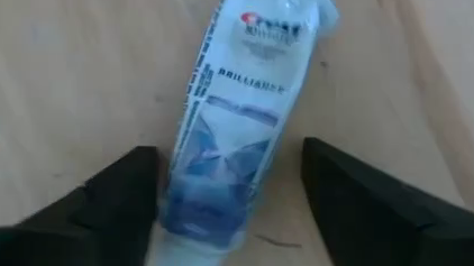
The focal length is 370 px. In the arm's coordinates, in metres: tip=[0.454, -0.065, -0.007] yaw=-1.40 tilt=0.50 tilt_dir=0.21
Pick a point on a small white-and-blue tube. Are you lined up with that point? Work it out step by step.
Small white-and-blue tube: pixel (244, 94)
Going straight down, the gripper lands at: (228, 151)
Error right in the image: about 0.002 m
Error up in the image: about 0.014 m
Image right, in the arm's axes = (cos(yaw), sin(yaw)) = (cos(-1.40), sin(-1.40)) = (0.170, -0.985)
Image up, in the arm's axes = (-sin(yaw), cos(yaw)) = (0.985, 0.170)
Move = error right * image right + error up * image up = 0.002 * (0.170, -0.985) + 0.014 * (0.985, 0.170) = (0.014, 0.000) m
New position = tip + move = (0.454, -0.065) + (0.014, 0.000) = (0.468, -0.065) m
Distance to move = sqrt(0.014^2 + 0.000^2) = 0.014 m
Lined up (within 0.02 m)? 0.014 < 0.02, so yes
